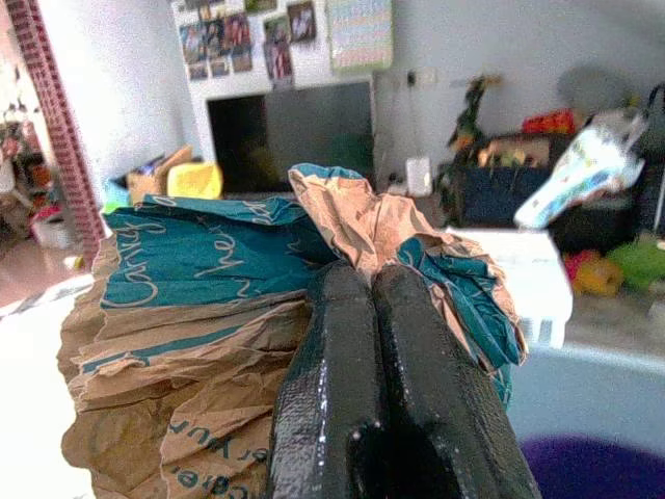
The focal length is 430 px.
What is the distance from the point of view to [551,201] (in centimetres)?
145.5

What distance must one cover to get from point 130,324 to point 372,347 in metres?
0.07

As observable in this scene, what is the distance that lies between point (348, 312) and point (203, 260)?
2.31 inches

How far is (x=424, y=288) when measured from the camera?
8.3 centimetres

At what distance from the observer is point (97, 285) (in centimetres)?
11.9

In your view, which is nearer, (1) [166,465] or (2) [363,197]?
(1) [166,465]

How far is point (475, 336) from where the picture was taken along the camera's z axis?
10.6 centimetres

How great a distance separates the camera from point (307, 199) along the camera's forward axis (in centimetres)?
11.0

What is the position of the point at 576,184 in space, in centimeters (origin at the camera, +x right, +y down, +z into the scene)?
(82.1, -21.9, 141.8)

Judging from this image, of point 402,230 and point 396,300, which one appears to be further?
point 402,230

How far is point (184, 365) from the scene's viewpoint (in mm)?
96

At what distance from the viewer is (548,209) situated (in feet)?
4.80

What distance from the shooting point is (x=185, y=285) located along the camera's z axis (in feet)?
0.37

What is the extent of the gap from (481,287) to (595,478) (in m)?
0.44

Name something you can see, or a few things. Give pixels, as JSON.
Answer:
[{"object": "dark television", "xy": [292, 129]}]

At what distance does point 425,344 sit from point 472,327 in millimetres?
45

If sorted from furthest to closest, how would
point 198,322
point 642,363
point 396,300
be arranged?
point 642,363, point 198,322, point 396,300

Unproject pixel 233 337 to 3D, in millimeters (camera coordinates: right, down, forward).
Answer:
(-24, 21, 100)
